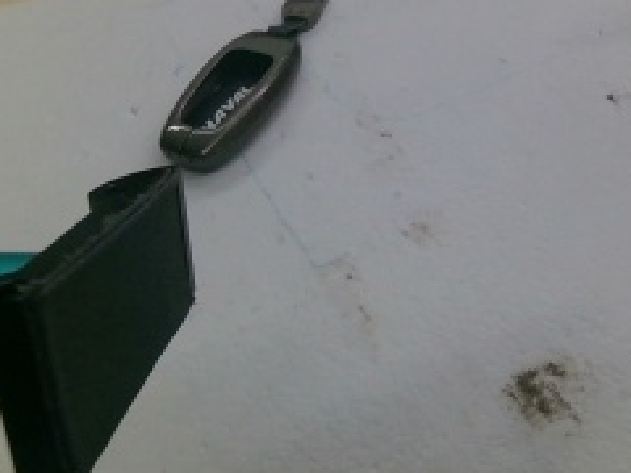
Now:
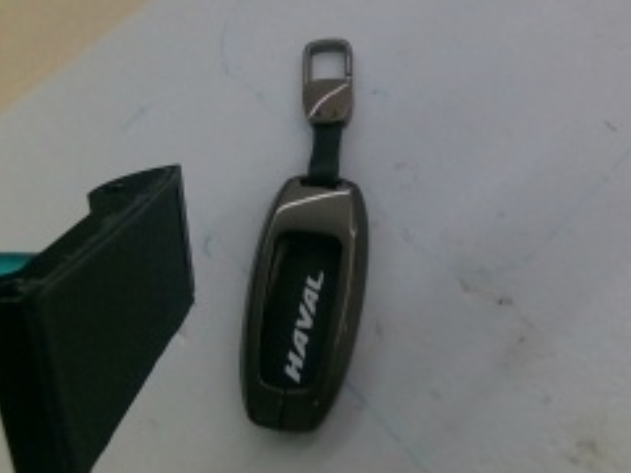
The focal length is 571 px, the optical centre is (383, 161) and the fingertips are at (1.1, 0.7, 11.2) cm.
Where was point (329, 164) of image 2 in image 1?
[286, 30]
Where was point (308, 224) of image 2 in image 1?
[255, 48]
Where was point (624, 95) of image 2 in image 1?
[519, 47]
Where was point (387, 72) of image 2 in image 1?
[351, 10]
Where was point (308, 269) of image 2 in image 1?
[246, 82]
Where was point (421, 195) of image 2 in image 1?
[347, 70]
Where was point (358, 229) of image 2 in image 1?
[289, 58]
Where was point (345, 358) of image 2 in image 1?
[249, 137]
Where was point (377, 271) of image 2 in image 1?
[296, 103]
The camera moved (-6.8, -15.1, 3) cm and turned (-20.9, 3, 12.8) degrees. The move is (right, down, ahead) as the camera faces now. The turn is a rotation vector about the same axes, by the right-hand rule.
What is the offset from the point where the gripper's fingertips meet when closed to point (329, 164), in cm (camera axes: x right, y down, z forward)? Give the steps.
Match in image 1: (286, 30)
Lens distortion: small
With the camera's turn undone = (286, 30) rotated by (20.9, -3, -12.8) degrees = (179, -188)
Disparity in y = -188 - 164 = -352 px
Pixels from centre = -188 - 161 = -349 px
Depth = (focal length * move down - pixels from centre * move ahead) / disparity = (571 * (-15.1) - (-349) * 3) / (-352) = (-8622.1 - (-1047)) / (-352) = -7575.1 / (-352) = 21.5 cm
Right of the camera = (x - centre x) * depth / focal length = (329 - 383) * 21.5 / 571 = -2.0 cm
Down from the camera = (y - centre y) * depth / focal length = (164 - 161) * 21.5 / 571 = 0.1 cm
Offset = (right, down, depth) - fingertips = (-2.0, 0.1, 21.5) - (1.1, 0.7, 11.2) = (-3.1, -0.6, 10.3) cm
Is that point where the fingertips would close? no
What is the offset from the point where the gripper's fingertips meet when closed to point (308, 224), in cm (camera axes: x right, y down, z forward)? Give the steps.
Match in image 1: (255, 48)
Lens distortion: small
With the camera's turn undone = (255, 48) rotated by (20.9, -3, -12.8) degrees = (150, -156)
Disparity in y = -156 - 224 = -380 px
Pixels from centre = -156 - 161 = -317 px
Depth = (focal length * move down - pixels from centre * move ahead) / disparity = (571 * (-15.1) - (-317) * 3) / (-380) = (-8622.1 - (-951)) / (-380) = -7671.1 / (-380) = 20.2 cm
Right of the camera = (x - centre x) * depth / focal length = (308 - 383) * 20.2 / 571 = -2.7 cm
Down from the camera = (y - centre y) * depth / focal length = (224 - 161) * 20.2 / 571 = 2.2 cm
Offset = (right, down, depth) - fingertips = (-2.7, 2.2, 20.2) - (1.1, 0.7, 11.2) = (-3.8, 1.5, 9.0) cm
Is that point where the fingertips would close? no
